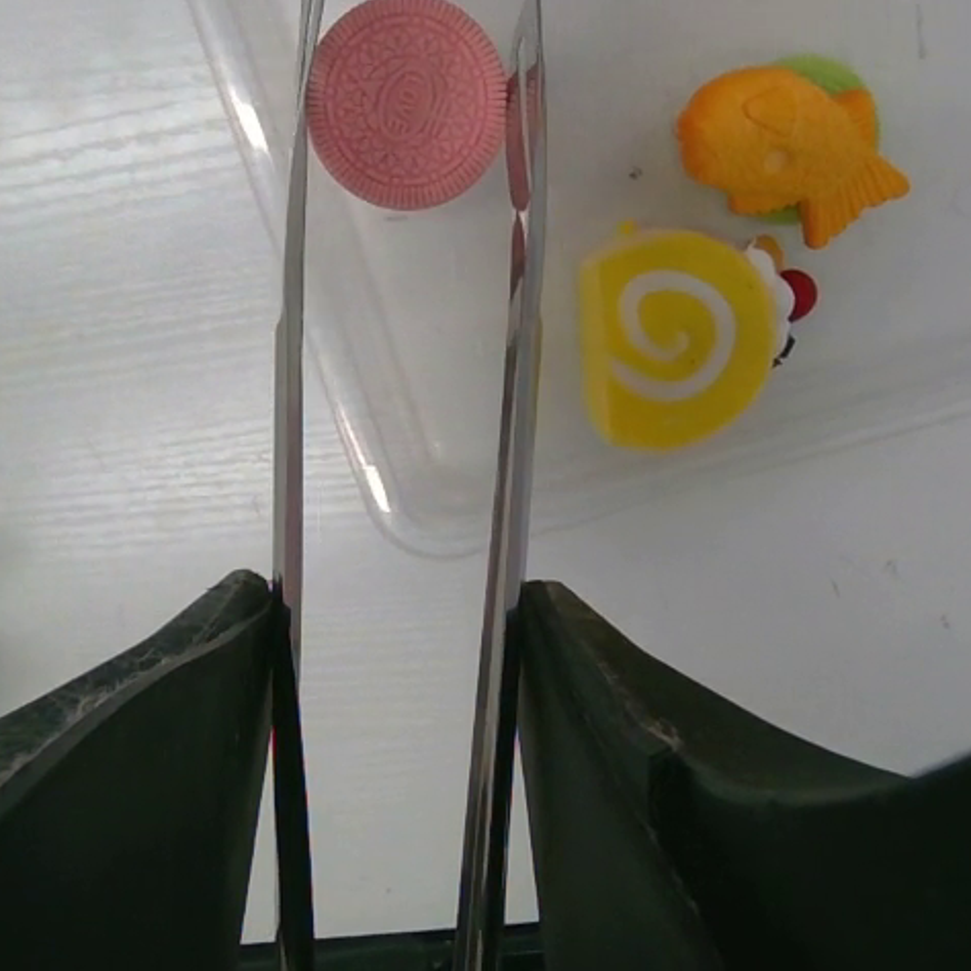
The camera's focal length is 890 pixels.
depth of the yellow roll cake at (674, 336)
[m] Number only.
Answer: 0.234
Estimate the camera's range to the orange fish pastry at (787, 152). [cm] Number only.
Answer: 22.7
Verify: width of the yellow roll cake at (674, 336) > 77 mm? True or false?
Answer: False.
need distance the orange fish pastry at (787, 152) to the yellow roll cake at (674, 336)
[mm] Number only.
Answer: 55
